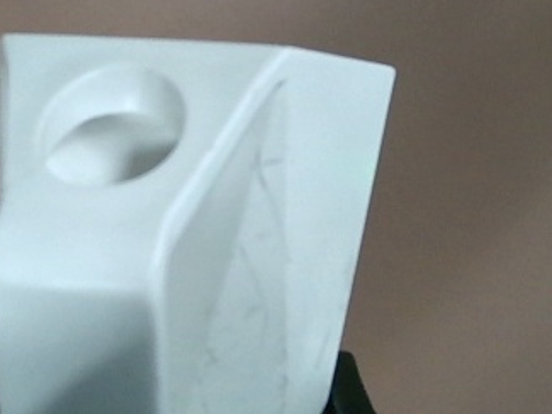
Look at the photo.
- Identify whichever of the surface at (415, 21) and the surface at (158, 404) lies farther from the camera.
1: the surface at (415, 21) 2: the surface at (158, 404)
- 1
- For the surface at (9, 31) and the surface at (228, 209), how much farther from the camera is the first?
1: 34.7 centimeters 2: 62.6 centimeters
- 1
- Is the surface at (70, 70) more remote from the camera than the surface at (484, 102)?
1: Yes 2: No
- 2
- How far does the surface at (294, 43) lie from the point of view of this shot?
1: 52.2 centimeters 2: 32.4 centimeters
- 1
